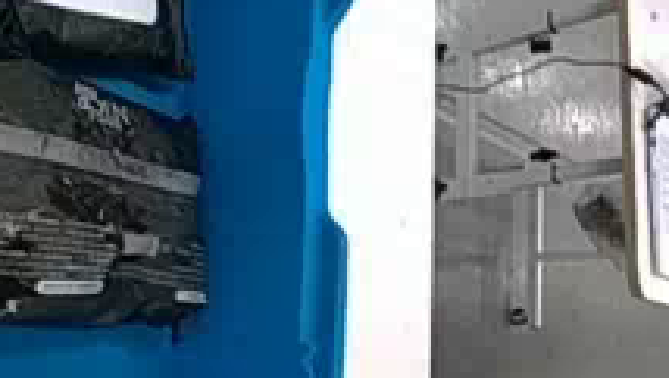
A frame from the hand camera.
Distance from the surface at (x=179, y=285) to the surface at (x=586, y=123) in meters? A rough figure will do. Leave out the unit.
2.9
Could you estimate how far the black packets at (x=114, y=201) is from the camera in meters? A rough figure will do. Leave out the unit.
0.2
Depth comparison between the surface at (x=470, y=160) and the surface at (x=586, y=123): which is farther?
surface at (x=586, y=123)
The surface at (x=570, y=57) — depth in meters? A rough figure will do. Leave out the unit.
2.8
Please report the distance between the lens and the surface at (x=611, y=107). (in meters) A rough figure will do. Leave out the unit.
3.1
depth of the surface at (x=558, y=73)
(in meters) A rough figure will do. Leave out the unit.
2.7
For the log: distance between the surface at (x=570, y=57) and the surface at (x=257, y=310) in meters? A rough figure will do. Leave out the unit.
2.8
